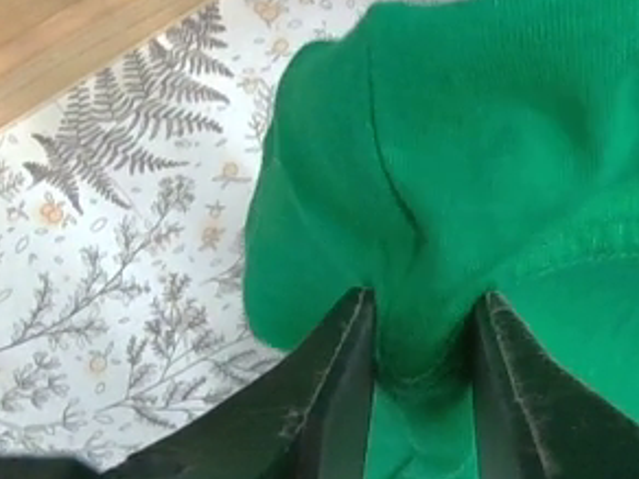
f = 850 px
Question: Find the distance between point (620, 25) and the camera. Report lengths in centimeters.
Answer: 11.3 cm

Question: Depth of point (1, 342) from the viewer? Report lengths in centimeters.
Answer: 51.8 cm

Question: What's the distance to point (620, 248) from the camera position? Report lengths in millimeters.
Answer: 146 mm

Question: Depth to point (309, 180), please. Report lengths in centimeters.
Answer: 15.7 cm

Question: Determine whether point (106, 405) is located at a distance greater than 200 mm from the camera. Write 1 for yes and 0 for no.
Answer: 1

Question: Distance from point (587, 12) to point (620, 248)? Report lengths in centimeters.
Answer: 4.9 cm

